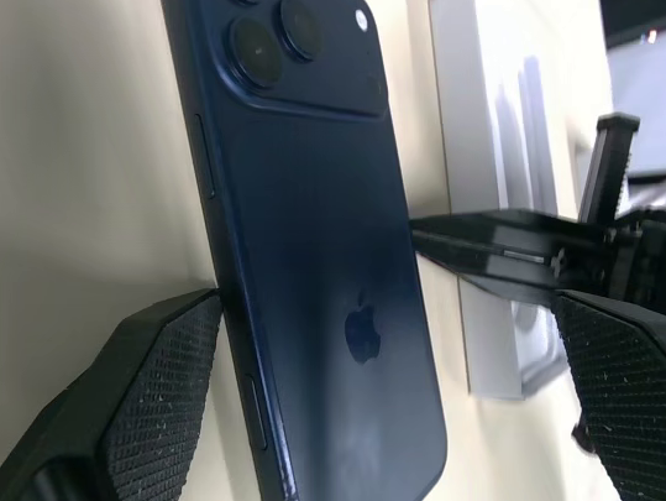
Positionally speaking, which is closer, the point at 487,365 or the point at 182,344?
the point at 182,344

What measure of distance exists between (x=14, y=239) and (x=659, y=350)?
97 mm

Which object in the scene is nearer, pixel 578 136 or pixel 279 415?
pixel 279 415

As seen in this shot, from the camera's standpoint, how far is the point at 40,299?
0.077 metres

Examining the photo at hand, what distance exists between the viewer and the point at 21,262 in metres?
0.076

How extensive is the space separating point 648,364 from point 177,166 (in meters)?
0.089

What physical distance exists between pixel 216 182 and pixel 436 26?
151 millimetres

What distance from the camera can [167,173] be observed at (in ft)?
0.316

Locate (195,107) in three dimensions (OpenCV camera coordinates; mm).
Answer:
(-27, -28, 95)

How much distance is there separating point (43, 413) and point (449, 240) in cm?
12.4

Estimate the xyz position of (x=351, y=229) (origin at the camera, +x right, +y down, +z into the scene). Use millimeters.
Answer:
(5, -5, 124)

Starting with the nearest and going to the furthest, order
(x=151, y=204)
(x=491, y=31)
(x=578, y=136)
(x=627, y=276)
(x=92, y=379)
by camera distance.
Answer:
(x=92, y=379) → (x=151, y=204) → (x=627, y=276) → (x=491, y=31) → (x=578, y=136)

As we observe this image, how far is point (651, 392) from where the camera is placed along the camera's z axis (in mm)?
68

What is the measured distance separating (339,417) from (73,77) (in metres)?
0.086

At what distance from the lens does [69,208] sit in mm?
82

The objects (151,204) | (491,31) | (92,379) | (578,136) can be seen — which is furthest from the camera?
(578,136)

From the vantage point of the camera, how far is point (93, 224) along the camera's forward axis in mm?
85

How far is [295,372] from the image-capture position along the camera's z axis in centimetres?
10.2

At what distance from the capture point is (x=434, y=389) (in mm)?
149

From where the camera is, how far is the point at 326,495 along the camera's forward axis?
10.4 cm

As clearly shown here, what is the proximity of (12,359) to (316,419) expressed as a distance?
5.8cm

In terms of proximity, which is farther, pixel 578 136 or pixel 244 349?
pixel 578 136

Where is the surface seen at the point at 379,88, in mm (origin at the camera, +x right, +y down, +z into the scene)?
(14, -47, 143)
